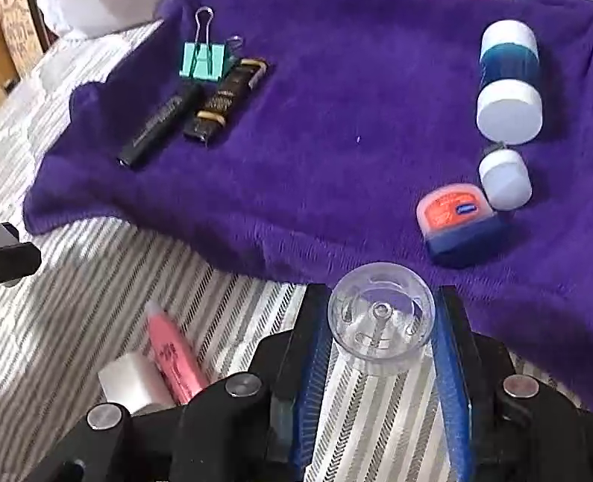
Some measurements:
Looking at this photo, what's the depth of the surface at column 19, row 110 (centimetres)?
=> I'd say 41.5 cm.
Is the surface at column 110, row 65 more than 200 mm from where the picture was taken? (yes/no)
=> Yes
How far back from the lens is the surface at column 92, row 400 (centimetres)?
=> Around 22.3 cm.
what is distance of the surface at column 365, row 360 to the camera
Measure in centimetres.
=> Around 12.4 cm.
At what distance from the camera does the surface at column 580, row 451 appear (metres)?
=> About 0.057 m.
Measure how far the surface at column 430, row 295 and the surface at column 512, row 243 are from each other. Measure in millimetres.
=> Estimated: 98 mm.
